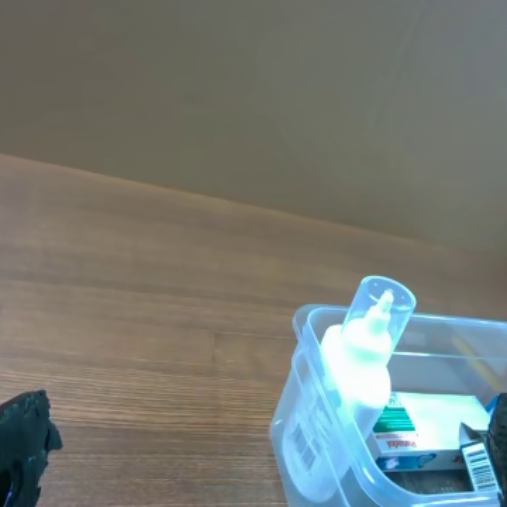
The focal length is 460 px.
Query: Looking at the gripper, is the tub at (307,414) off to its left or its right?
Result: right
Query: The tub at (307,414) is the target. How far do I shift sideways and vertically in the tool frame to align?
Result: right: 2.0 cm / down: 12.2 cm
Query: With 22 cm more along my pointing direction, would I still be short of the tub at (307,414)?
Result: no
